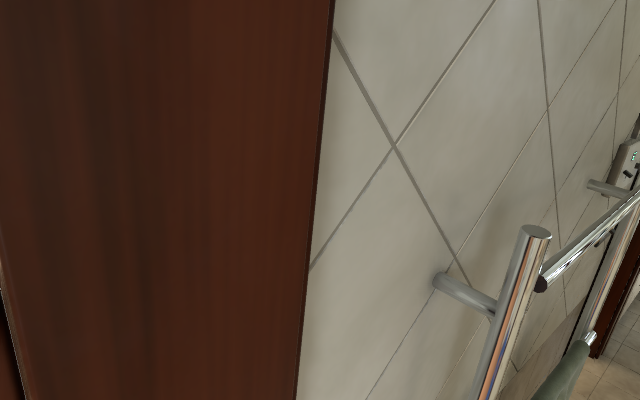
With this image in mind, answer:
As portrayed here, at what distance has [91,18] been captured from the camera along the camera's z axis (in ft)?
0.40

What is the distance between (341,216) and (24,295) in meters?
0.24

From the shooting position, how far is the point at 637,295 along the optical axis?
2.97 metres

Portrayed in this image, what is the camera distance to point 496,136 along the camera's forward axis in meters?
0.49

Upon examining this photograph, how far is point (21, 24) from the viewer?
111mm

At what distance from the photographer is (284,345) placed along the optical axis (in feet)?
0.78

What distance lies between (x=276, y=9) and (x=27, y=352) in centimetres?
13.9

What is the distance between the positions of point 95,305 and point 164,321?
0.099 ft

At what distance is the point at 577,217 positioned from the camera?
3.016 ft

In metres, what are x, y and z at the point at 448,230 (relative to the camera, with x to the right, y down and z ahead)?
(0.140, 0.033, 0.494)

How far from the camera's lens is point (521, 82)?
1.612 ft

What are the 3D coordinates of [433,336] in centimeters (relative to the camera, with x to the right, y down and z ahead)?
(14.4, 17.4, 57.9)

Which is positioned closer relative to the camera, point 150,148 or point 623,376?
point 150,148

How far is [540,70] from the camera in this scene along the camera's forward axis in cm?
51.6

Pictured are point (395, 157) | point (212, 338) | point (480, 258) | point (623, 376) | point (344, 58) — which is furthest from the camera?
point (623, 376)

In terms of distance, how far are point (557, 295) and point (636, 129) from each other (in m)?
0.41

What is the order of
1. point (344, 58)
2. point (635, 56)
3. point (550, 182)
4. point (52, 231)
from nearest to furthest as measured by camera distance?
point (52, 231), point (344, 58), point (550, 182), point (635, 56)

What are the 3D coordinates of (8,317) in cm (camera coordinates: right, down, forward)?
(-9.9, 3.7, 14.4)

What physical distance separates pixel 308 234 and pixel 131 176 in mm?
109

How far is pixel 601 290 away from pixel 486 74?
2.215 ft

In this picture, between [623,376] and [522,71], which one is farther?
[623,376]

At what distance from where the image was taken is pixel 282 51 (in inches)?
6.69
